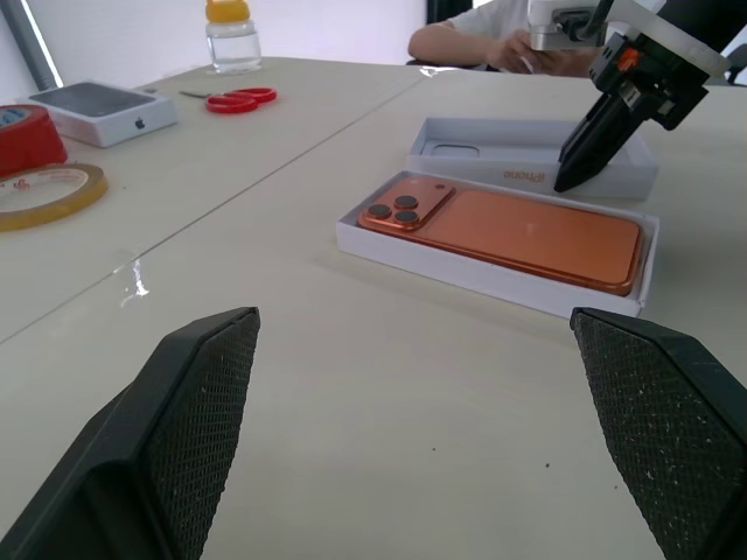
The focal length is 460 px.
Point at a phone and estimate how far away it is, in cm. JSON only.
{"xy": [598, 256], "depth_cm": 24.5}
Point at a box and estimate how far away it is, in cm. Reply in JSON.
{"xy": [535, 292], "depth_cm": 23.8}
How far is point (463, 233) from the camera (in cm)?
27.0
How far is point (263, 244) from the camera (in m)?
0.309
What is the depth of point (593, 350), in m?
0.095
